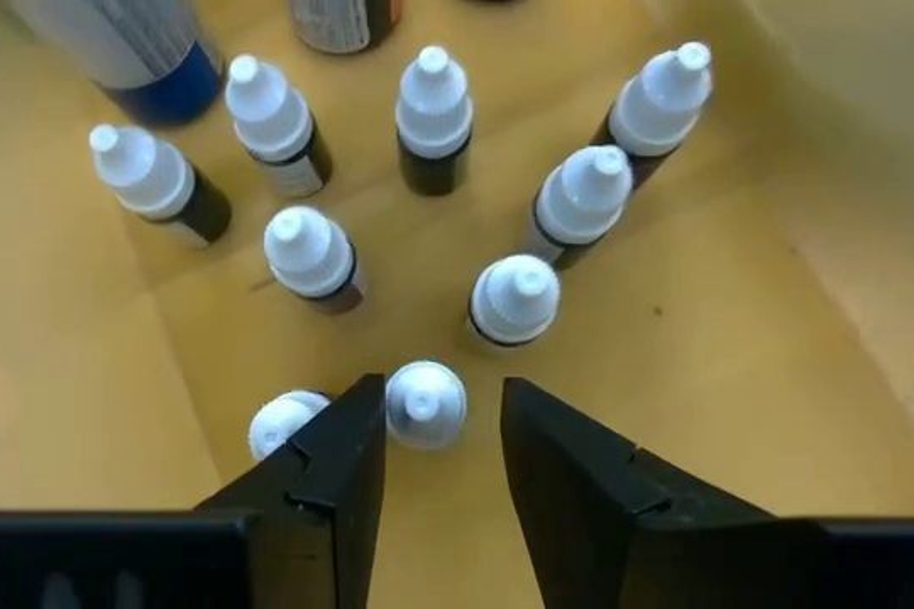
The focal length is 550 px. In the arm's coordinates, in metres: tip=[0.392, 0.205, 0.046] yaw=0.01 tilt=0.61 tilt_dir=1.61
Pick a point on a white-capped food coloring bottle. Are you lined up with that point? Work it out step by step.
White-capped food coloring bottle: pixel (425, 403)
Going straight down, the gripper lands at: (454, 404)
Error right in the image ≈ -0.006 m
Error up in the image ≈ 0.000 m
Image right, in the arm's axes = (cos(yaw), sin(yaw)) = (cos(0.01), sin(0.01)) = (1.000, 0.010)
Image up, in the arm's axes = (-sin(yaw), cos(yaw)) = (-0.010, 1.000)
Move = error right × image right + error up × image up = -0.006 × (1.000, 0.010) + 0.000 × (-0.010, 1.000) = (-0.006, 0.000) m
Goal = tip + move = (0.392, 0.205) + (-0.006, 0.000) = (0.386, 0.205) m
Length of the move = √((-0.006)² + 0.000²) = 0.006 m
Lined up (within 0.02 m)? 0.006 < 0.02, so yes
